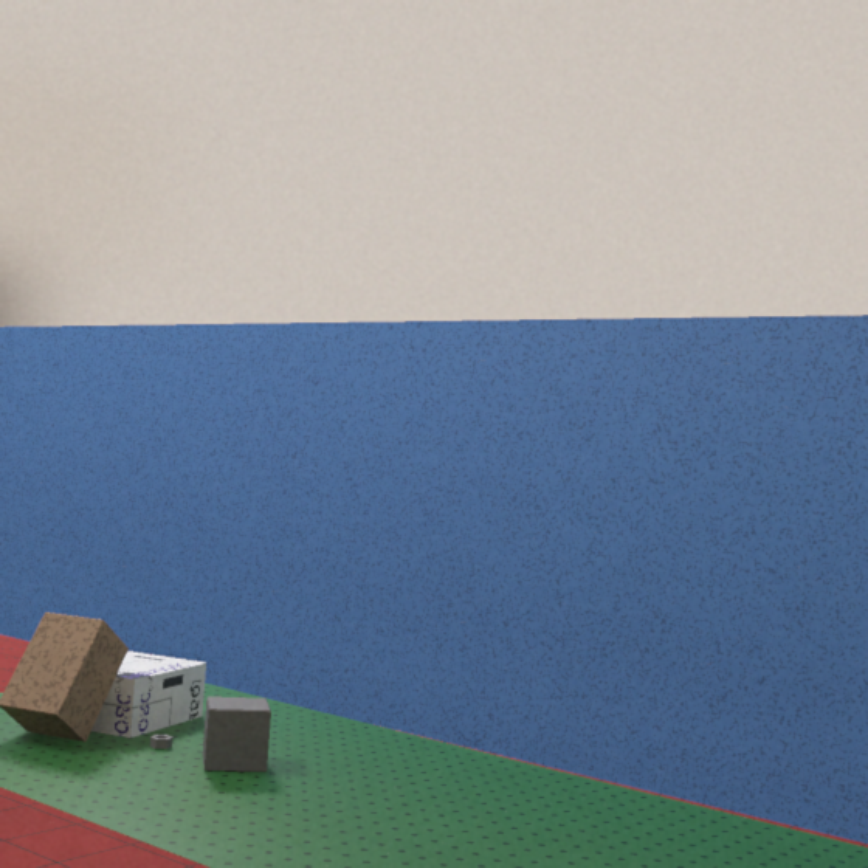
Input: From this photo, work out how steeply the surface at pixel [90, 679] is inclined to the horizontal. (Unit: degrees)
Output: 90
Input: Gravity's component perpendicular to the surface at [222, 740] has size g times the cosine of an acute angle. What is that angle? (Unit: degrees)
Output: 90
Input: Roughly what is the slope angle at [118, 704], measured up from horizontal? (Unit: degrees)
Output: 90
